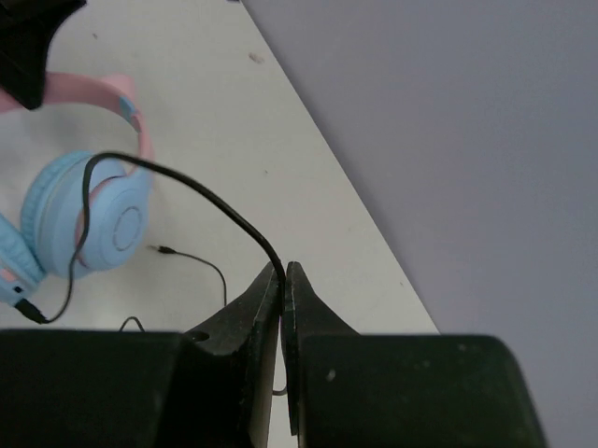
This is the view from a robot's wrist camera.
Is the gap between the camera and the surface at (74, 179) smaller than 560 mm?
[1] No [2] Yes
[2]
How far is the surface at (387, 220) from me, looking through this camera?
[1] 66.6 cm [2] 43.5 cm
[1]
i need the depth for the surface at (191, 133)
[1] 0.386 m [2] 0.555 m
[2]
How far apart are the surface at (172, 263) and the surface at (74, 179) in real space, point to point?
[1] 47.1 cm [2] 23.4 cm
[2]
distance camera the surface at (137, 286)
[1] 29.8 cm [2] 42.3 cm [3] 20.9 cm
[2]
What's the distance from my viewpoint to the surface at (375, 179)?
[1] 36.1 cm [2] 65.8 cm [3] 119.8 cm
[2]
